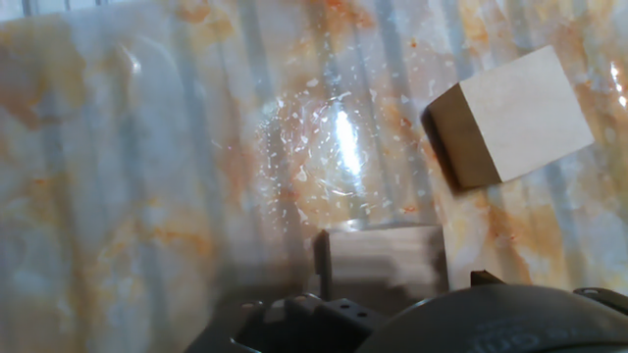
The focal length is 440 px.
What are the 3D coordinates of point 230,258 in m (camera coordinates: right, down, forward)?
(-0.057, 0.051, 0.282)

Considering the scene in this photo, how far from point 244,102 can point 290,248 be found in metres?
0.100

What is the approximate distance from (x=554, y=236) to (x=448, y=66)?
135 millimetres

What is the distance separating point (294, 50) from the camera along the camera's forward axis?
295 millimetres

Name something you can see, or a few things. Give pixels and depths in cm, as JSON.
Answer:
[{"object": "blurred block", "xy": [381, 257], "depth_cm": 22.9}]

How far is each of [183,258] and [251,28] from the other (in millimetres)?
155

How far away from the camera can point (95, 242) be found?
0.911ft

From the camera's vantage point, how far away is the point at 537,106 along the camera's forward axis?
239 millimetres

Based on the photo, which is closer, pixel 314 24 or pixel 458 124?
pixel 458 124

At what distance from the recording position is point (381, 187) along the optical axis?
293 millimetres

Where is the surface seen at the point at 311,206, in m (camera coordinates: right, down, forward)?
(-0.006, 0.018, 0.289)

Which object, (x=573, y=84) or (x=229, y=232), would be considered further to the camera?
(x=573, y=84)

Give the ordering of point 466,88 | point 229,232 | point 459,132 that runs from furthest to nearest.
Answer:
1. point 229,232
2. point 459,132
3. point 466,88

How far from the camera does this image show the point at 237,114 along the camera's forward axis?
289mm

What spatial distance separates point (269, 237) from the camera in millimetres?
285

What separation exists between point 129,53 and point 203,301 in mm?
166

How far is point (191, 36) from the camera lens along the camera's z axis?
0.953 feet

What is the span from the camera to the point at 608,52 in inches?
12.19
